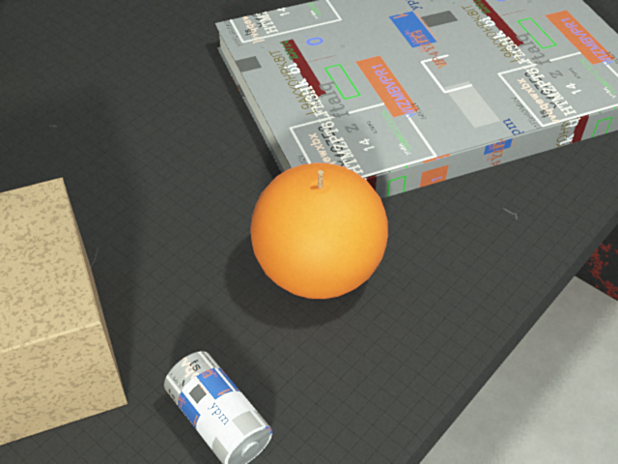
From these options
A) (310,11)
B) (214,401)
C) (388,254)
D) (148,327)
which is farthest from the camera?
(310,11)

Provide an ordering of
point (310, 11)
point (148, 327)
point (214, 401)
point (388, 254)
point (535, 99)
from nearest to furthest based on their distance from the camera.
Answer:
point (214, 401) < point (148, 327) < point (388, 254) < point (535, 99) < point (310, 11)

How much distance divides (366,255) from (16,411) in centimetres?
17.5

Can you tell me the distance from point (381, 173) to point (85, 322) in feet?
0.646

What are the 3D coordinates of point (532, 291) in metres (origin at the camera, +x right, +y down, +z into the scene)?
(0.119, 0.032, 0.439)

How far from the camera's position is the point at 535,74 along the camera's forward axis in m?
0.524

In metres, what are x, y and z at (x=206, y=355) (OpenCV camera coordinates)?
(-0.048, 0.058, 0.387)

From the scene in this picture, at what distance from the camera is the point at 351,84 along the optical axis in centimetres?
51.6

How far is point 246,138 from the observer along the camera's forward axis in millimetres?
515

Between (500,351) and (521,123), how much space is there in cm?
14.9

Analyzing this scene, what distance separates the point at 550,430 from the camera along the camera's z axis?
1.077 m

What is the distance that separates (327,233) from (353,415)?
0.286 feet

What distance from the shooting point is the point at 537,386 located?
44.07 inches

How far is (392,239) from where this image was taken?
1.517ft

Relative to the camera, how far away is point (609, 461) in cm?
105.0

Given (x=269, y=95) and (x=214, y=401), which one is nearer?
(x=214, y=401)

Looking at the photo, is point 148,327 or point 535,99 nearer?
point 148,327

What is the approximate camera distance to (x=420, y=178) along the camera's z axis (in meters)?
0.482

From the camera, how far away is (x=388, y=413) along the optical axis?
1.287 ft

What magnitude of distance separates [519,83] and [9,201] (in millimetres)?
313

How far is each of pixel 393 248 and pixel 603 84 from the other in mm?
182

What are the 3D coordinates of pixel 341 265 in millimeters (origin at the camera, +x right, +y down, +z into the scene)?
(15, 16, 395)

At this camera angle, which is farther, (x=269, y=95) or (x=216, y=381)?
(x=269, y=95)
